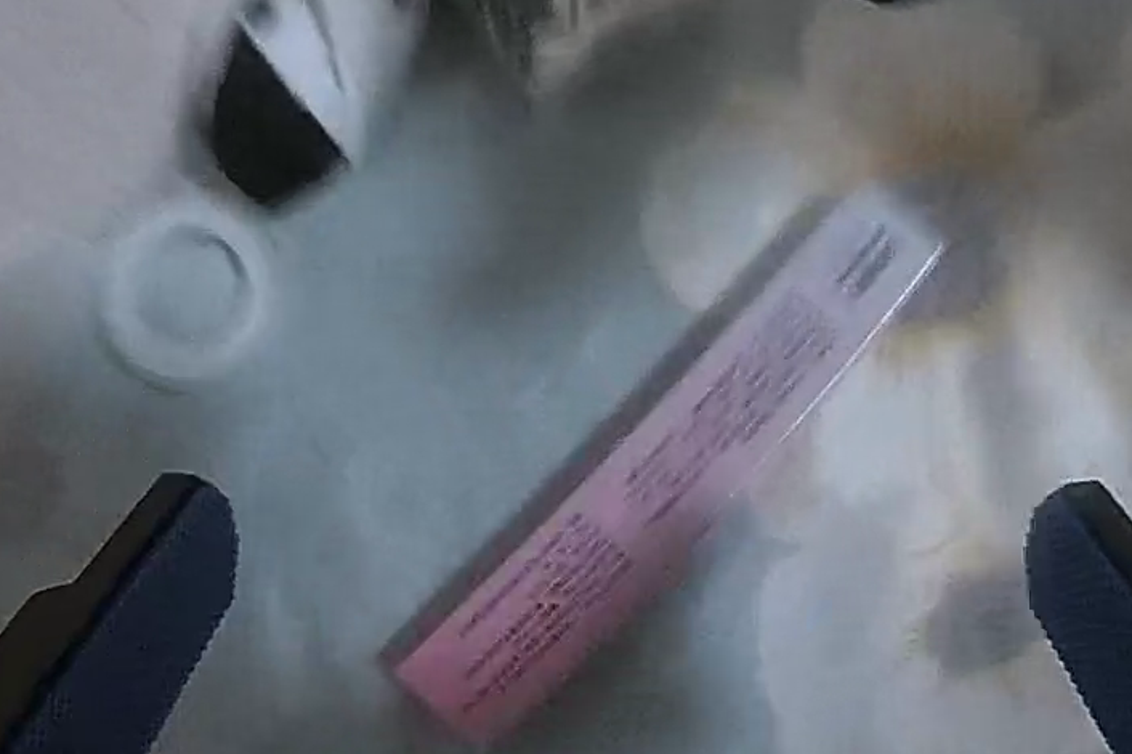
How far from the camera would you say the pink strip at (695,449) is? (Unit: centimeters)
It's roughly 26 centimeters from the lens.

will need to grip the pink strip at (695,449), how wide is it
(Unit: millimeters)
I'd say 35 millimeters.

